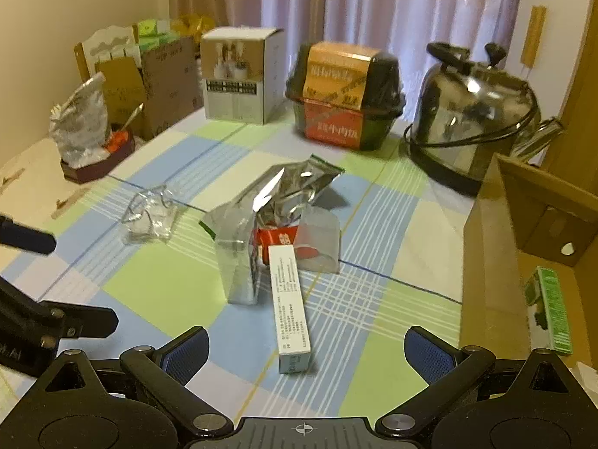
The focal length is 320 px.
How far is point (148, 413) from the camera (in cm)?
5.2
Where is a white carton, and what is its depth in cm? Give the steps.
Pixel: (288, 308)
Endpoints: (274, 309), (303, 307)
Span in pixels = sqrt((303 - 274)^2 + (309 - 307)^2) = 29 px
Actual span: about 2.6 cm
Distance = focal length * actual span / span in pixels = 320 * 2.6 / 29 = 28.7 cm
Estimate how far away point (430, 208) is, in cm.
45.3
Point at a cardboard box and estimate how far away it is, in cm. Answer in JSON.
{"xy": [243, 61], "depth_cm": 51.0}
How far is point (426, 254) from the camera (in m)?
0.390
